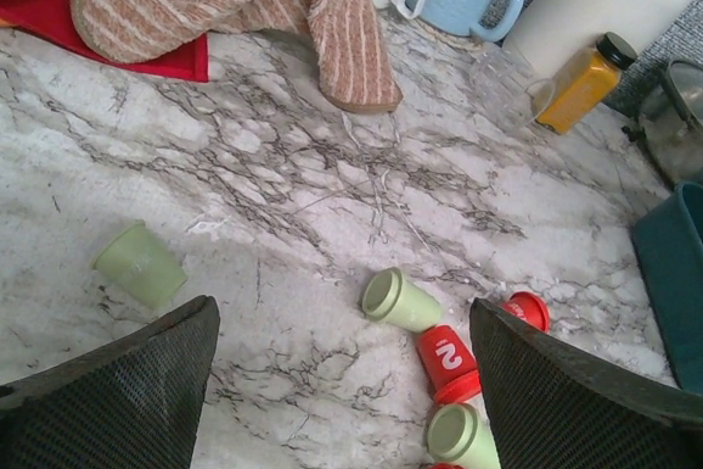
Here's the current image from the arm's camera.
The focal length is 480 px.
To slide the dark teal storage basket at (676, 286) away from the centre of the photo, which side of it should you push on, left or right?
Answer:
left
To tap the green capsule at (142, 264) on the edge nearest to the gripper, which edge should the gripper aim for, right or left as seen by the camera?
Answer:
right
Bucketing x into two bins where bin 0 is the left half, which does the green capsule at (142, 264) fall in, column 1 or column 0?
Answer:
column 0
With the gripper at the image centre, which of its sides is more likely to bump the dark teal storage basket at (676, 286), right or left?
Answer:
right
